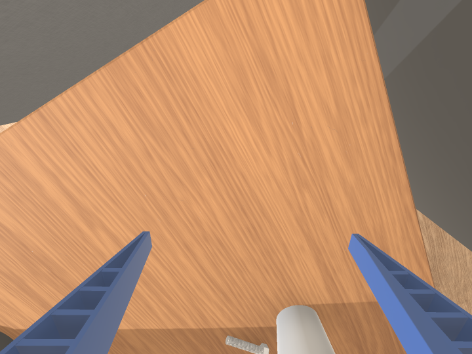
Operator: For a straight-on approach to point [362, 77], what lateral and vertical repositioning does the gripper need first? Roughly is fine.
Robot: Right by 4 inches / up by 3 inches
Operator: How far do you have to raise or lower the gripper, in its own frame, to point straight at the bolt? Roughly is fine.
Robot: Down by 10 inches
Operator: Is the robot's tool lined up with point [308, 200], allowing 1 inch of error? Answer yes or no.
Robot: No
